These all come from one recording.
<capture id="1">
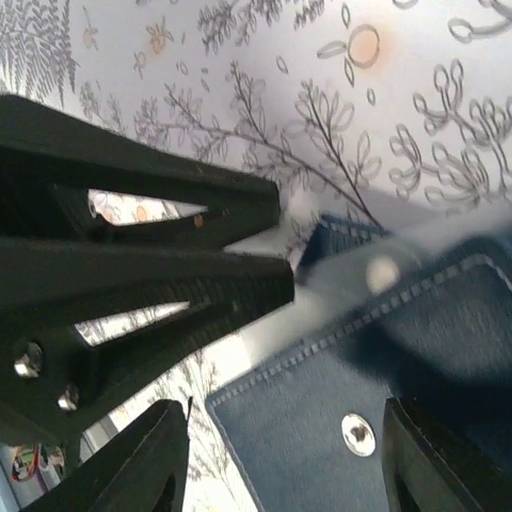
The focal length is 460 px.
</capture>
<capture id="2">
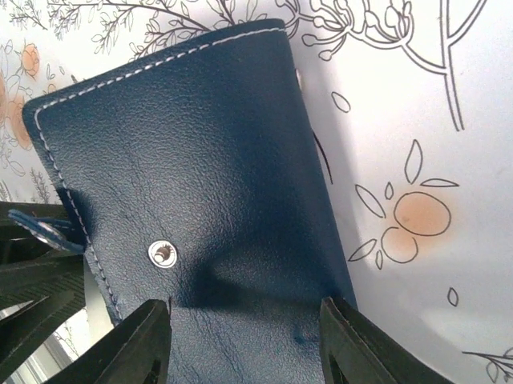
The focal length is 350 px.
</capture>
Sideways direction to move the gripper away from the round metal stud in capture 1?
left
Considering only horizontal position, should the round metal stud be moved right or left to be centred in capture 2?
right
